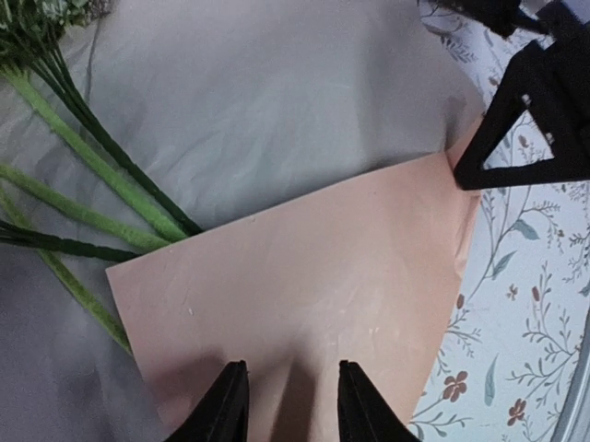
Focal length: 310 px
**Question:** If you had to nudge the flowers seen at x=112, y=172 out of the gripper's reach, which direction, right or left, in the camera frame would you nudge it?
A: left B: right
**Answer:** A

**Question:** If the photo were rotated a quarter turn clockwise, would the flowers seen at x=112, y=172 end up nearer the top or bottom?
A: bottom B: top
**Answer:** B

